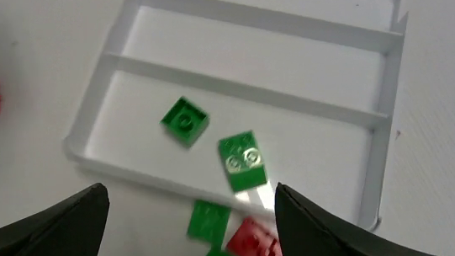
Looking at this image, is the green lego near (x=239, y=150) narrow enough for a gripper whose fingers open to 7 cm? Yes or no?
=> Yes
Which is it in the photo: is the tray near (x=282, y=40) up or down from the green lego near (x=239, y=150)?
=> Up
